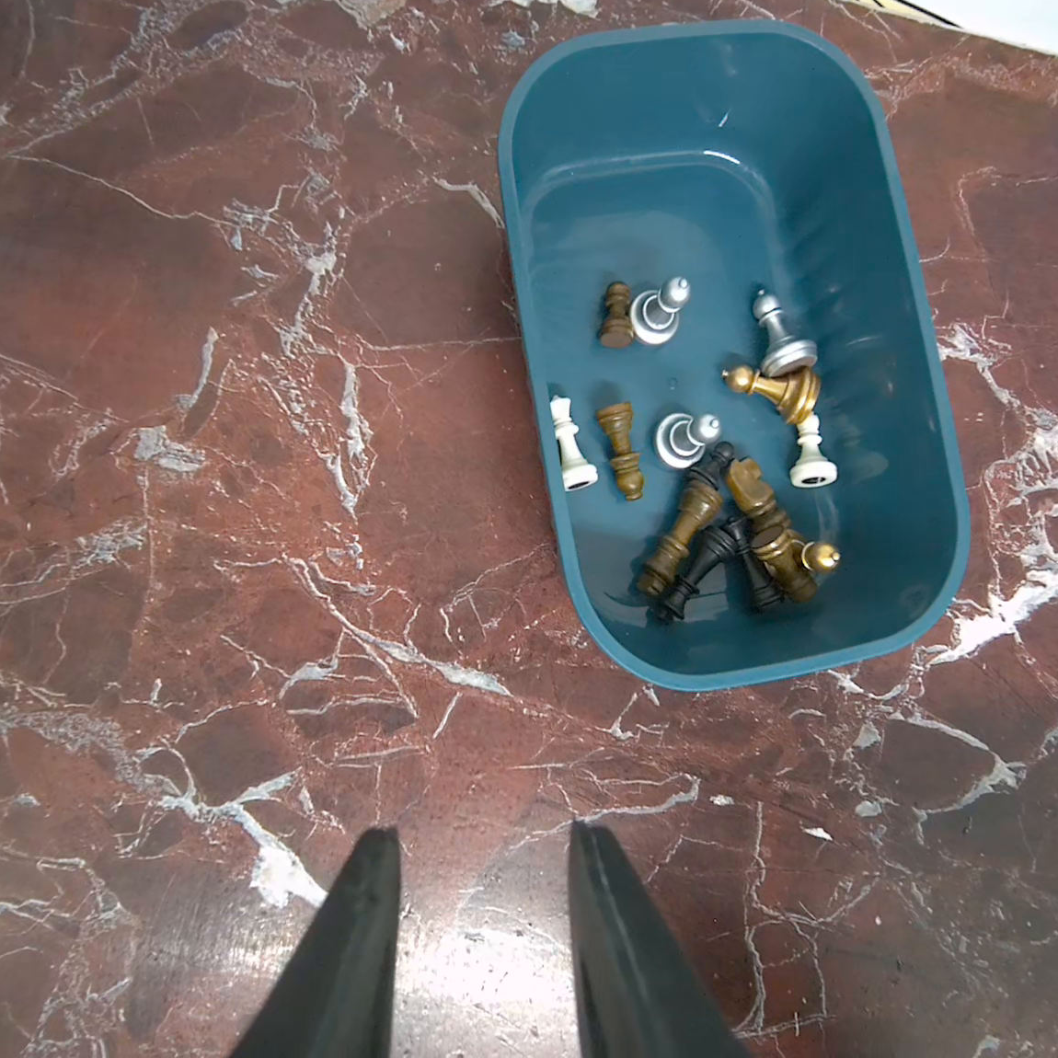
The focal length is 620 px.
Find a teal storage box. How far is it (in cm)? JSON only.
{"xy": [696, 155], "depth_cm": 31.1}
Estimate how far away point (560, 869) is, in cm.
28.0
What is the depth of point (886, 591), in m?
0.261
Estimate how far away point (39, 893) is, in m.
0.259
